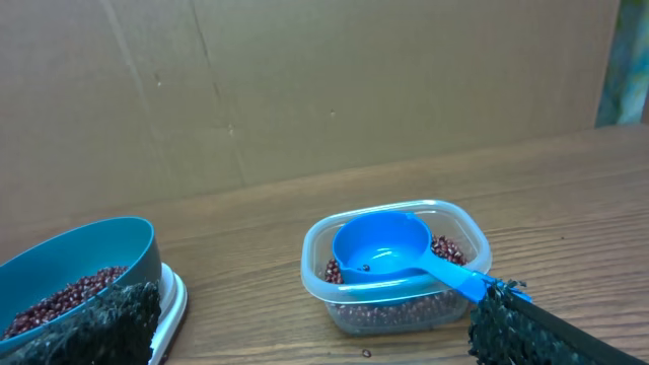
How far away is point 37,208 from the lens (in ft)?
2.228

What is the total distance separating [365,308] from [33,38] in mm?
676

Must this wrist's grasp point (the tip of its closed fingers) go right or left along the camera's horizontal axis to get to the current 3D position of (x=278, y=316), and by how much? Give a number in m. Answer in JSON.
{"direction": "left", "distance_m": 0.044}

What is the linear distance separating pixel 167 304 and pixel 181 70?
40.2 cm

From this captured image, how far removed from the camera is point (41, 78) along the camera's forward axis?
1.870 ft

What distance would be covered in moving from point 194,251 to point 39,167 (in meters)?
0.428

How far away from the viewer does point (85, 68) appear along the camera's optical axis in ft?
1.848

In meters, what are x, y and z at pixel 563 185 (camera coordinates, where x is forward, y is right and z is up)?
(0.455, 0.337, -0.006)

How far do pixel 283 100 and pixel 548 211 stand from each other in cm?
43.4

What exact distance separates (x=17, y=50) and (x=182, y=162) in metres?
0.316

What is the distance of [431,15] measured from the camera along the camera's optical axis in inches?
20.83

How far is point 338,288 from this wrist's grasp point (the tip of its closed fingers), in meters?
0.167

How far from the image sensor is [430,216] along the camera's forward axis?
1.114 feet

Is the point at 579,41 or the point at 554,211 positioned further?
the point at 579,41

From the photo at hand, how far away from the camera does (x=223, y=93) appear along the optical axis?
0.582 metres

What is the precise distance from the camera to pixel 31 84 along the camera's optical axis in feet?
1.883

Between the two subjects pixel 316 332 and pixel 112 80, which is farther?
pixel 112 80

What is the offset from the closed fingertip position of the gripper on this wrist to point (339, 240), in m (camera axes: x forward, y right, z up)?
(0.217, 0.017, -0.022)

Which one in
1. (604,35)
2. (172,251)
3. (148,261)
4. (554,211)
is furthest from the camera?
(604,35)

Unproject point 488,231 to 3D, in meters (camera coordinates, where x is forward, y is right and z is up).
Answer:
(0.395, 0.201, -0.061)

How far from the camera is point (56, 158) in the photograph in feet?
2.074

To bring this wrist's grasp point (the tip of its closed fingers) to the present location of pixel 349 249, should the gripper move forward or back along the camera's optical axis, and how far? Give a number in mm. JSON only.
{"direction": "forward", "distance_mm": 231}

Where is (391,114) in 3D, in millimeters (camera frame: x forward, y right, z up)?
(599, 128, 122)

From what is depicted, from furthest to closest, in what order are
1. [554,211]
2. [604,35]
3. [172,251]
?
1. [604,35]
2. [172,251]
3. [554,211]

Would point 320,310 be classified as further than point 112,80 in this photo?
No

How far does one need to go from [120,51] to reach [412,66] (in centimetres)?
49.7

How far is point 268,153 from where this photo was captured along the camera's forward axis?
629 millimetres
